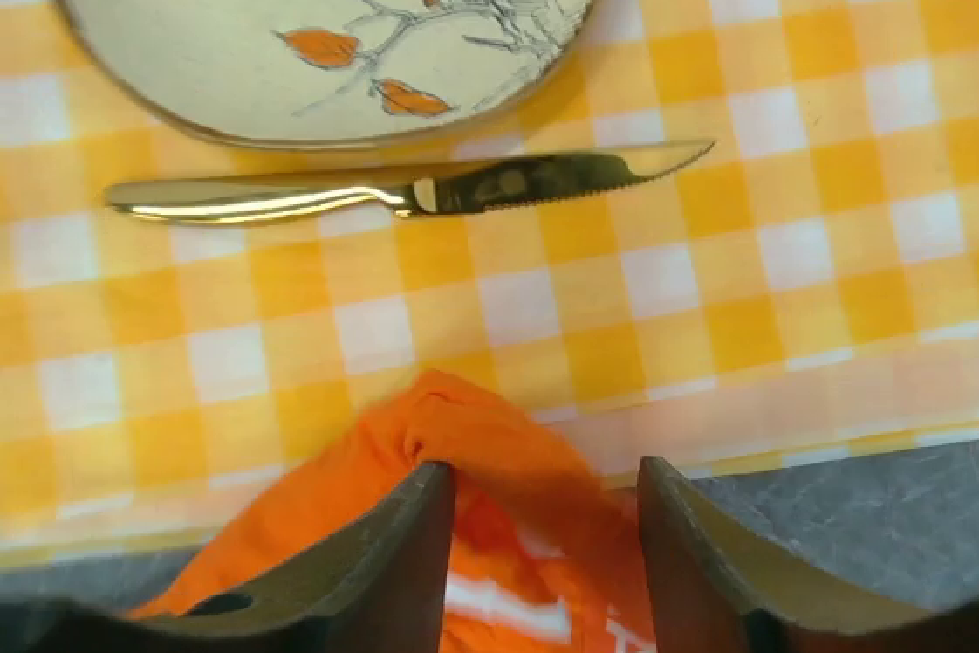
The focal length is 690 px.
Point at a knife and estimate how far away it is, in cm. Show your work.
Location: (475, 187)
Endpoints: (123, 211), (675, 170)
Size in pixels = sqrt((675 - 123)^2 + (211 - 170)^2) = 554 px
Real size ≈ 19.7 cm
Depth = focal length * real size / size in pixels = 690 * 19.7 / 554 = 24.5 cm
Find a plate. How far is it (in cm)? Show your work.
Location: (262, 49)
Endpoints: (89, 50), (564, 50)
Size in pixels = 564 - 89 = 475 px
Real size ≈ 15.6 cm
Depth = focal length * real size / size in pixels = 690 * 15.6 / 475 = 22.7 cm
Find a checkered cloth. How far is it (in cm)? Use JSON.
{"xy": [875, 206], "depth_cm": 25.4}
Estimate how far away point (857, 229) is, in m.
0.25
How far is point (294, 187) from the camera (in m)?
0.24
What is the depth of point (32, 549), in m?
0.24
